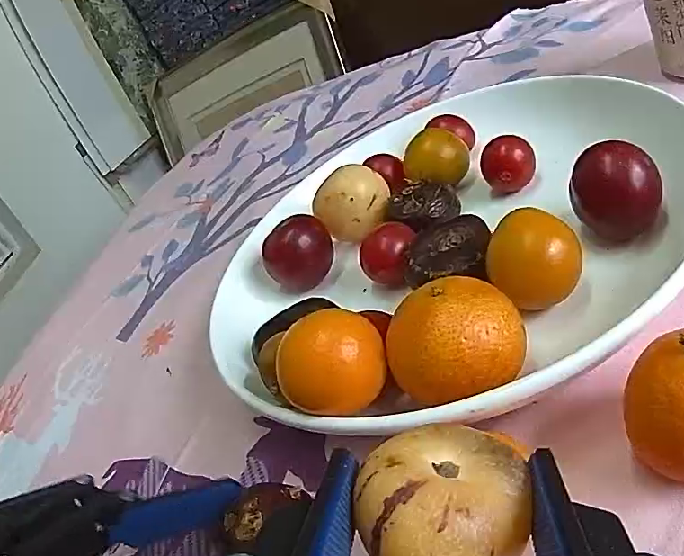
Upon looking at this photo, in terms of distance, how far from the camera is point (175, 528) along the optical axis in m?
0.199

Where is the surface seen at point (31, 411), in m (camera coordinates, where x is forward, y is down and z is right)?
(0.411, 0.104, -0.271)

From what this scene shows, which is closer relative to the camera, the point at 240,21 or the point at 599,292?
the point at 599,292

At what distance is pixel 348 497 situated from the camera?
10.8cm

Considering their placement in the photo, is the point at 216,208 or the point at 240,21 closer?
the point at 216,208

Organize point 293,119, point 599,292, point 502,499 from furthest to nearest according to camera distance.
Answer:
point 293,119, point 599,292, point 502,499

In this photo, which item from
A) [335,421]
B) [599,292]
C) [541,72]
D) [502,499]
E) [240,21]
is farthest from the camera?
[240,21]

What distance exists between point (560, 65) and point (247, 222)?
0.918 feet

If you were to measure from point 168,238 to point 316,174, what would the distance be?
0.233m

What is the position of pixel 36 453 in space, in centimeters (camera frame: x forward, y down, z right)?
(36.0, 12.4, -23.8)

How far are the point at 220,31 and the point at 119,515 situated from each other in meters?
1.516

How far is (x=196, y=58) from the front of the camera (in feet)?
4.555

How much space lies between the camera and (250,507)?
0.189 meters

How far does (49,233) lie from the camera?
134.1 cm

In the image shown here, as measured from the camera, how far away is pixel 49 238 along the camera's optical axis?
4.393 feet

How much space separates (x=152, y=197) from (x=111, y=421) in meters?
0.414

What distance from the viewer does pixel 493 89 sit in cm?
33.5

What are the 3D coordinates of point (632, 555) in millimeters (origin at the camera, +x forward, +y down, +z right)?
(72, 45, 46)

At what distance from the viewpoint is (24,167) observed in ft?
4.211

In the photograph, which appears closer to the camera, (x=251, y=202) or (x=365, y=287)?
(x=365, y=287)

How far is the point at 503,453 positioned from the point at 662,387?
5.4 cm

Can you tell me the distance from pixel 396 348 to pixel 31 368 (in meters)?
0.442

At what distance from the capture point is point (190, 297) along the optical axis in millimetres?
399
